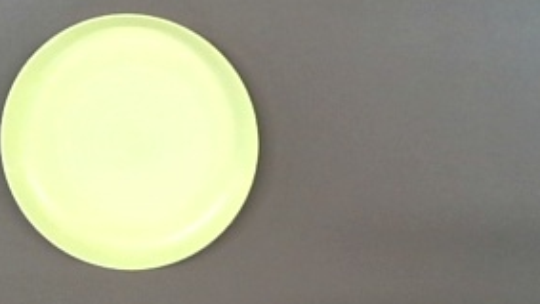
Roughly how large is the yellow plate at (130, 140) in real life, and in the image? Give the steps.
Actual span ≈ 18.5 cm
Edges: (38, 51), (220, 233)
Apparent span = √((220 - 38)² + (233 - 51)²) = 257 px
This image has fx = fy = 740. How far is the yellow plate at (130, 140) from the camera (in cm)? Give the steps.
Depth = focal length · actual span / apparent span = 740 · 18.5 / 257 = 53.3 cm
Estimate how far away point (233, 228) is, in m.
0.560
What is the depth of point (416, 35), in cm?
53.6
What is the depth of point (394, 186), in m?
0.556
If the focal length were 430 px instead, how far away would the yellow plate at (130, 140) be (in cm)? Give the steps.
Depth = focal length · actual span / apparent span = 430 · 18.5 / 257 = 31.0 cm
